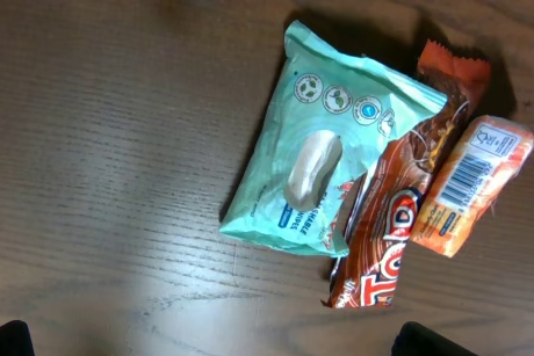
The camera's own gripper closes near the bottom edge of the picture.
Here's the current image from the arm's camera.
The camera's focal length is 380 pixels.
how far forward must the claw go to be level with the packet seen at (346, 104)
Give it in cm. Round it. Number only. 11
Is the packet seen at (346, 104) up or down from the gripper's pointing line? up
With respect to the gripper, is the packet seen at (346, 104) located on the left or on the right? right
